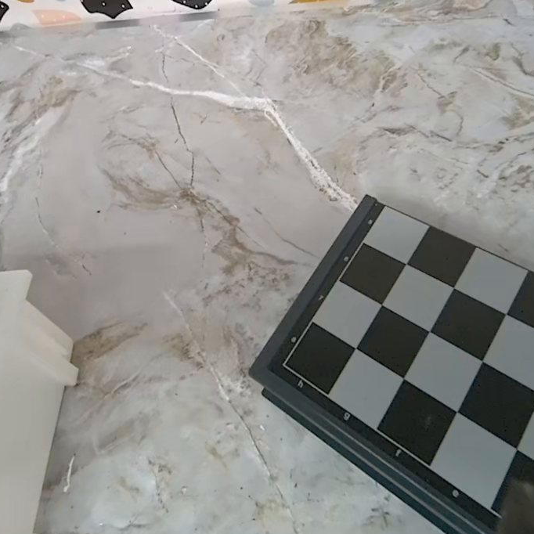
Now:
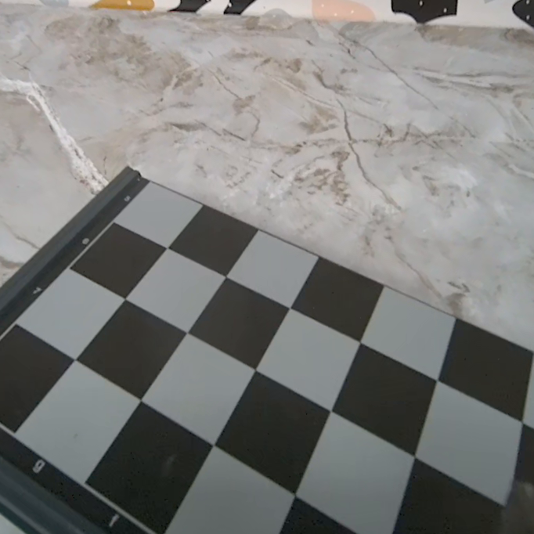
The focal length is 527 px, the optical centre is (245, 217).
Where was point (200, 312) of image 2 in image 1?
[437, 316]
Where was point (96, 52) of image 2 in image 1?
[311, 60]
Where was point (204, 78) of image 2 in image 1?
[408, 77]
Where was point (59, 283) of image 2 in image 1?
[334, 292]
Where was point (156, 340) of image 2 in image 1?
[408, 336]
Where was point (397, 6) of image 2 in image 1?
out of view
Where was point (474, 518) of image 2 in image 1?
out of view
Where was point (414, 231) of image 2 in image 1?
out of view
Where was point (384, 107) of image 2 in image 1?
out of view
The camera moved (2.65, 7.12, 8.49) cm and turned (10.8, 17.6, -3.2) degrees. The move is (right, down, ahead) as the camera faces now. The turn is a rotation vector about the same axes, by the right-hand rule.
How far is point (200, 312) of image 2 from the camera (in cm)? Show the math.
In image 1: (437, 316)
Lens distortion: small, but non-square pixels can throw off triangulation
Depth by eye ≈ 19.1 cm
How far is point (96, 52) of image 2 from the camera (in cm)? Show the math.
In image 1: (311, 60)
Lens distortion: small, but non-square pixels can throw off triangulation
Depth by eye ≈ 37.9 cm
